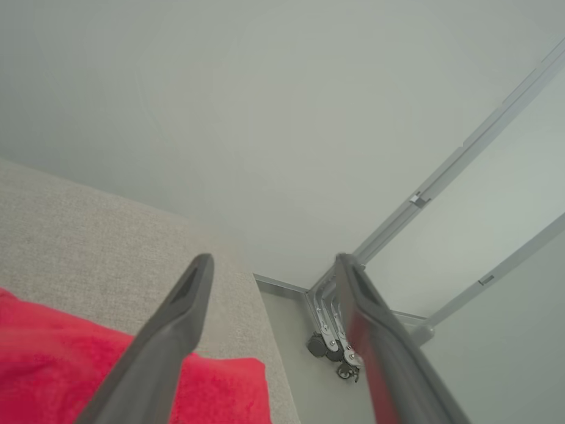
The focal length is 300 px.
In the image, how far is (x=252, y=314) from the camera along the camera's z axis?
0.301 meters

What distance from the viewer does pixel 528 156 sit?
0.775 metres

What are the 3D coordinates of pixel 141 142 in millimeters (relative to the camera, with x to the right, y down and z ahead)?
(-252, -124, 533)

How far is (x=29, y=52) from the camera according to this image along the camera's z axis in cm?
42.2

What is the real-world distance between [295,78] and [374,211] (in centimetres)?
38.5

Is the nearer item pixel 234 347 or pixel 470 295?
pixel 234 347

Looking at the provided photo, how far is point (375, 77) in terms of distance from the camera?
0.581m

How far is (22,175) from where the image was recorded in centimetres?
26.1

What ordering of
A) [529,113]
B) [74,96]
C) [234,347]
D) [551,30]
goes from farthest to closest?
[529,113] → [551,30] → [74,96] → [234,347]

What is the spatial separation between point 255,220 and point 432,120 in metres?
0.434

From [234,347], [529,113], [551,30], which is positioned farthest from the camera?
[529,113]

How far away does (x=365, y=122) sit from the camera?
62.7 centimetres

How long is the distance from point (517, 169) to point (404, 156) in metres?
0.341

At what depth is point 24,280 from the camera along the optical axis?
0.598 ft

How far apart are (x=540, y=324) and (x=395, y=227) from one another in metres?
0.359

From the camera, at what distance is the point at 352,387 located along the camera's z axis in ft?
2.633

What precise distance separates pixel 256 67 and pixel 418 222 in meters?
0.568

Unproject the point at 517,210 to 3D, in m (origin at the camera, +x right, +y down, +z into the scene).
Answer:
(0.671, -0.004, 0.884)

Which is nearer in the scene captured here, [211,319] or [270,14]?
[211,319]

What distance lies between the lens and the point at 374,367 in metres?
0.070

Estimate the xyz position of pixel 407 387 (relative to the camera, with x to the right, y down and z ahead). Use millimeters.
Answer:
(26, 37, 61)

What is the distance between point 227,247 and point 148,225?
0.099 m

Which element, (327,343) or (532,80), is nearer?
(532,80)
